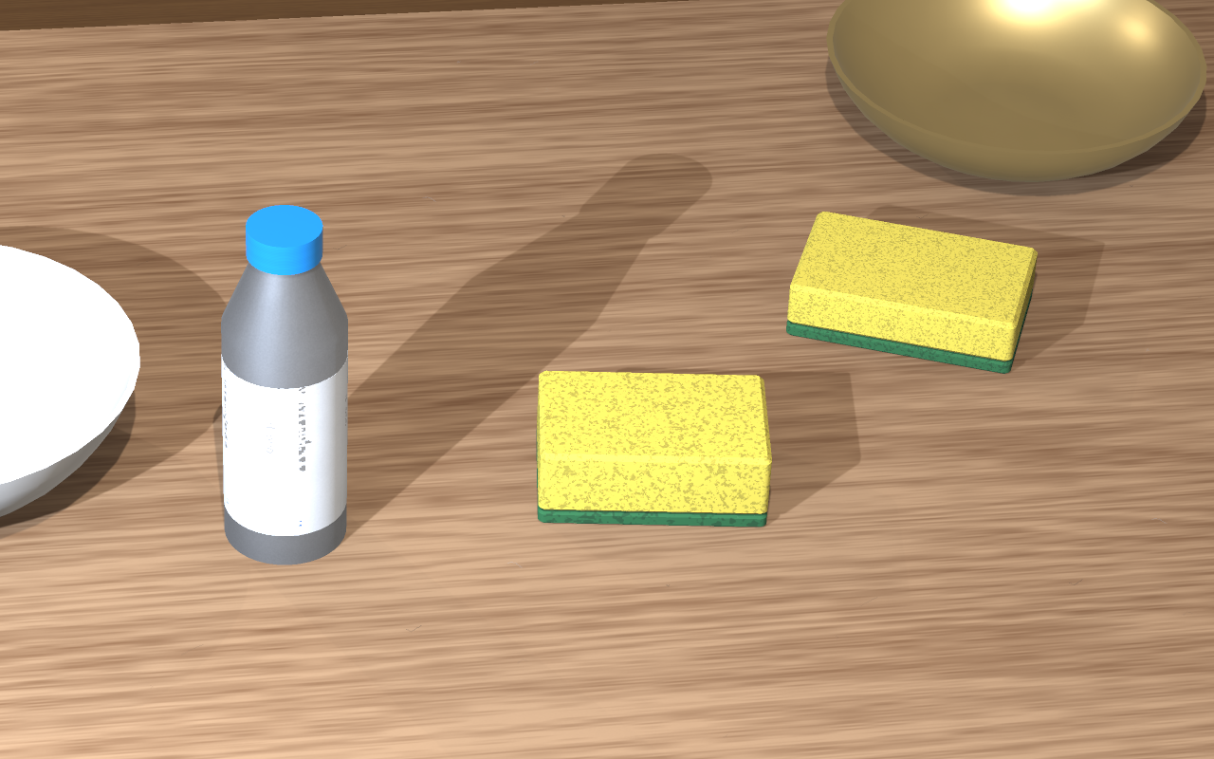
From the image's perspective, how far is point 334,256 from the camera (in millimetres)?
1725

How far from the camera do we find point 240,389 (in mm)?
1497

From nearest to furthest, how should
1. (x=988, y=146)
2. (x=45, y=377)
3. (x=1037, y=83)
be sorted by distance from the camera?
(x=45, y=377)
(x=988, y=146)
(x=1037, y=83)

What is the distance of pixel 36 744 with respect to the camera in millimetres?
1446

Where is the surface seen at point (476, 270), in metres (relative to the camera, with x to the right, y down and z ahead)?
(-0.059, -0.049, 1.721)

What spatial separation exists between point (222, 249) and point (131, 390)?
0.634 ft

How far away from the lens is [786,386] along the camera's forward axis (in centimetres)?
165.9

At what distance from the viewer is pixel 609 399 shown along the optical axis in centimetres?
158.5

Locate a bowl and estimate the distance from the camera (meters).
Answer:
(1019, 81), 1.870 meters

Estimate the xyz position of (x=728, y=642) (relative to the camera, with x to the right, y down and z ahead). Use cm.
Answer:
(4.9, 10.5, 151.5)

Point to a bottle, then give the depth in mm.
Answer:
[285, 396], 1492 mm

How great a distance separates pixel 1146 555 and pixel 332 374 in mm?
350

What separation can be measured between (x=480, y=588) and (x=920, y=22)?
47.8cm

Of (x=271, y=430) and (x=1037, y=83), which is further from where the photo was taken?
(x=1037, y=83)

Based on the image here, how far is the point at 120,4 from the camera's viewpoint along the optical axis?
121.75 inches

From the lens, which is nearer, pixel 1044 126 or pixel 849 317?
pixel 849 317

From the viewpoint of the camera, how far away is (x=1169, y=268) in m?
1.749

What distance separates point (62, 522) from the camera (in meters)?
1.558

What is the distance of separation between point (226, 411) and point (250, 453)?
0.78 inches
